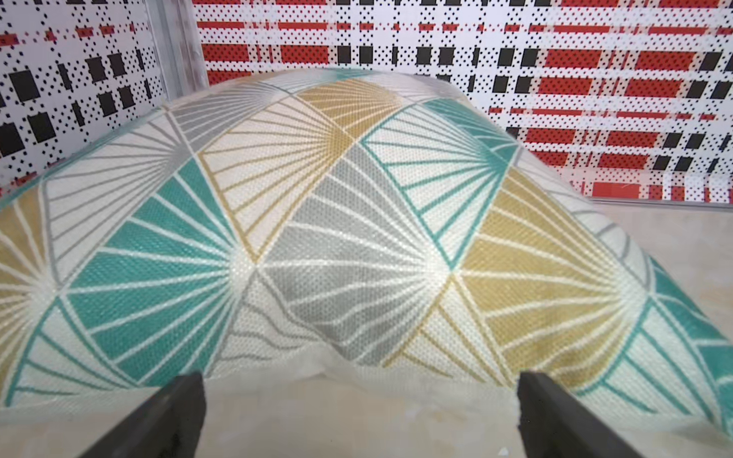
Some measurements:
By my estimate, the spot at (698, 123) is 48.1 cm from the camera.
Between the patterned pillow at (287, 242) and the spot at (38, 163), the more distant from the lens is the spot at (38, 163).
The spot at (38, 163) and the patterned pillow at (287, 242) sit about 31.1 cm from each other.
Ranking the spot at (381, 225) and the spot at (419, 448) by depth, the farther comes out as the spot at (419, 448).
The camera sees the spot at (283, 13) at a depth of 43.1 cm.
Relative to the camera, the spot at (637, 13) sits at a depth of 41.0 cm.
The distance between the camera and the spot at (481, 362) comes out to 14.6 cm.
